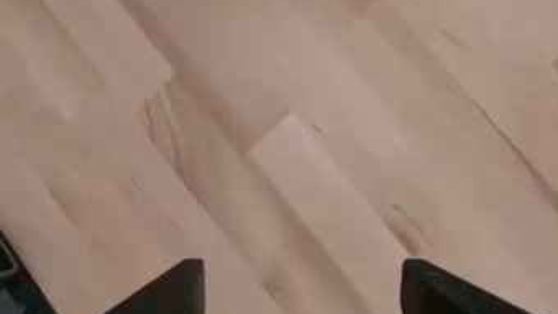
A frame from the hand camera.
In this image, the depth of the spot at (127, 9) is roughly 40.0cm.
The distance from the camera to the spot at (74, 209) is 40.4cm.
By my estimate, the spot at (76, 17) is 41.0cm from the camera.
In this image, the depth of the spot at (189, 71) is roughly 38.7cm.
The Euclidean distance from the spot at (76, 17) to the spot at (127, 9) measures 4.4cm.
